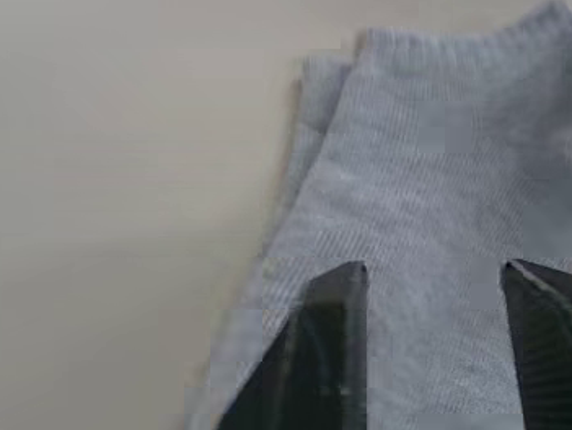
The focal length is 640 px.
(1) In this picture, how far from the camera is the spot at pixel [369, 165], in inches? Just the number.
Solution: 6.0
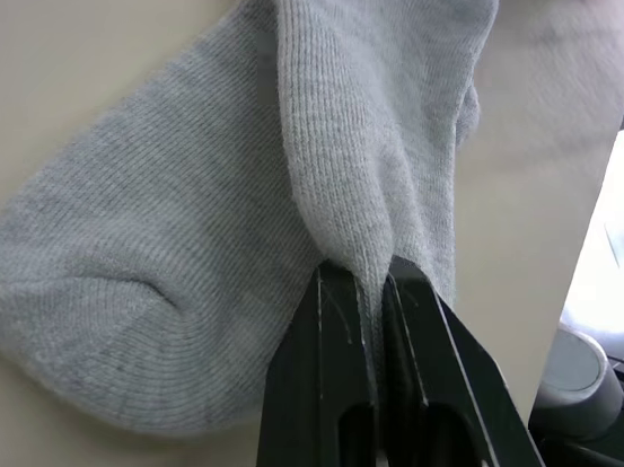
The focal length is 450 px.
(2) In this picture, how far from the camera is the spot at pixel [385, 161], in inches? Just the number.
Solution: 4.0
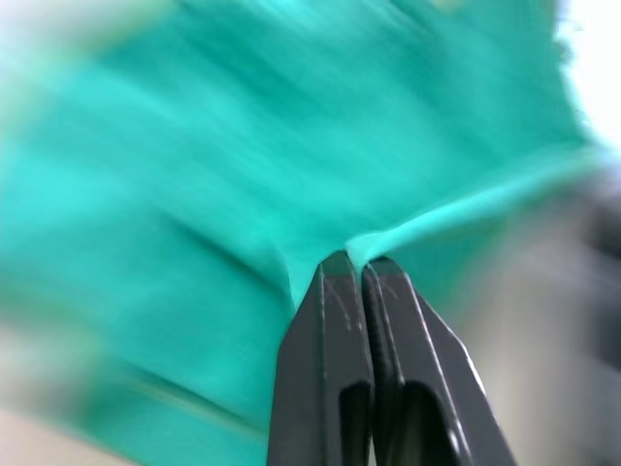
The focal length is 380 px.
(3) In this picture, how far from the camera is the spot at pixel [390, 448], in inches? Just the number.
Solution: 2.5
